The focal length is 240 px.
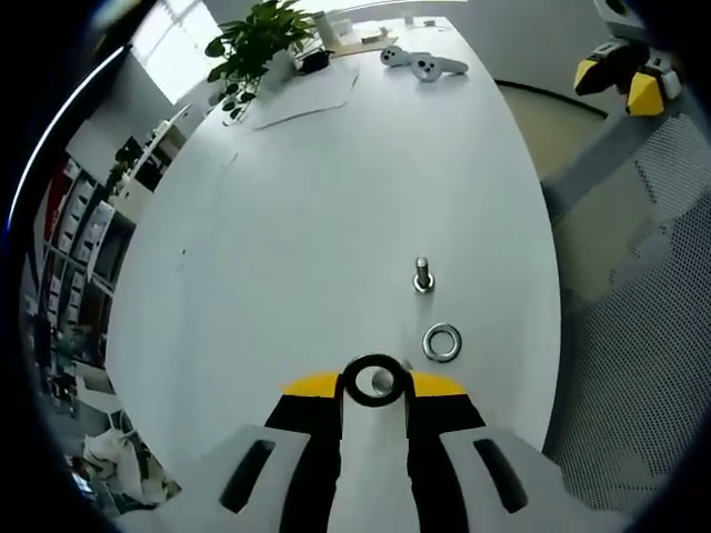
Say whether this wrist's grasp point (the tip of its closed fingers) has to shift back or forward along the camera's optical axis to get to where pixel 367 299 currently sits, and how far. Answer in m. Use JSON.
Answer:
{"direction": "forward", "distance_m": 0.111}

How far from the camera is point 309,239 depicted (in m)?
0.281

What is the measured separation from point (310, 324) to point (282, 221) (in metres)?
0.152

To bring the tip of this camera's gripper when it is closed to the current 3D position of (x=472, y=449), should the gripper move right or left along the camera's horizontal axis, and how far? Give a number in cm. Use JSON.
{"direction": "right", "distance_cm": 3.1}

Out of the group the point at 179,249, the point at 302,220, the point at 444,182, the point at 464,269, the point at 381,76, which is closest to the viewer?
the point at 464,269

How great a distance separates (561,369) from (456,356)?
0.125 meters

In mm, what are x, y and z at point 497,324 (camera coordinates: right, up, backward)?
(120, -52, -195)

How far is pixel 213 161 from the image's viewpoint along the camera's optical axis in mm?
468

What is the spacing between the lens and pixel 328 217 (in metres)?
0.286

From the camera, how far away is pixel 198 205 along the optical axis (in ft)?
1.322

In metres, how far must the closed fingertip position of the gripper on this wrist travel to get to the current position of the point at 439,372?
0.104

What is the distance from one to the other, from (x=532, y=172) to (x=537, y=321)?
0.644 ft

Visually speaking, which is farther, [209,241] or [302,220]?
[209,241]

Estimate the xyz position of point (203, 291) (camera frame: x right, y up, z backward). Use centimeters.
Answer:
(-26.3, -3.4, -30.3)

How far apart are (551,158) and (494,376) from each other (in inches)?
62.03

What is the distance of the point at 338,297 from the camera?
244mm

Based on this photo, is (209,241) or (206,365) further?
(209,241)

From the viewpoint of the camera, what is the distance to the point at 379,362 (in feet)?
0.413

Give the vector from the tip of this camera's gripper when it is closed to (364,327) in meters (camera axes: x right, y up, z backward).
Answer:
(-0.003, -0.005, -0.102)

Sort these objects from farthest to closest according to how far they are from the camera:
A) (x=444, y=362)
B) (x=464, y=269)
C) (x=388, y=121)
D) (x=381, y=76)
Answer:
(x=381, y=76) > (x=388, y=121) > (x=464, y=269) > (x=444, y=362)

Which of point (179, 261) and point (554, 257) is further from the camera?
point (179, 261)

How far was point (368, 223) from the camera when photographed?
26.7 cm

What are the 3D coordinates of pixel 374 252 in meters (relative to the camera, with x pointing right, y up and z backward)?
(0.005, 0.019, -0.252)

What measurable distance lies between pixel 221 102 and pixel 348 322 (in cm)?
126.2

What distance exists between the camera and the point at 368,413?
194mm

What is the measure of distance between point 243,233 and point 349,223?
174 millimetres

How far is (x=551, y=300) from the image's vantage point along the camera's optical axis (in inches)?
7.32
